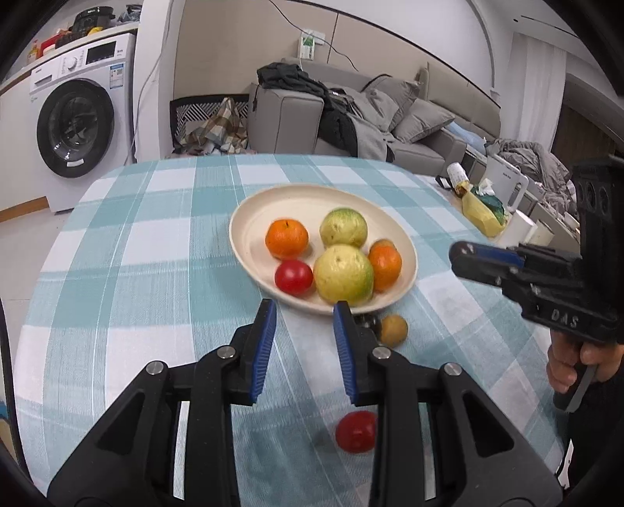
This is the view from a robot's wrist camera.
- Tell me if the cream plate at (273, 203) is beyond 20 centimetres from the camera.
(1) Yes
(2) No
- 1
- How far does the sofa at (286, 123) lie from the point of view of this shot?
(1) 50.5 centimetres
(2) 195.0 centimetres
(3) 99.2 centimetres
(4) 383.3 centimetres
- 3
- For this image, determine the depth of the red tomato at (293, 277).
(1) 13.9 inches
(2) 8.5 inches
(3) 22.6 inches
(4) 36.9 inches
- 2
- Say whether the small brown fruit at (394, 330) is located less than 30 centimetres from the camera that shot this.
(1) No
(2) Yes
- 2
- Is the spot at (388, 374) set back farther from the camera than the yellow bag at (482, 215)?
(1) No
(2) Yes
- 1
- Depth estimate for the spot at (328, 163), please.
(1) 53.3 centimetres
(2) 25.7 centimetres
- 1
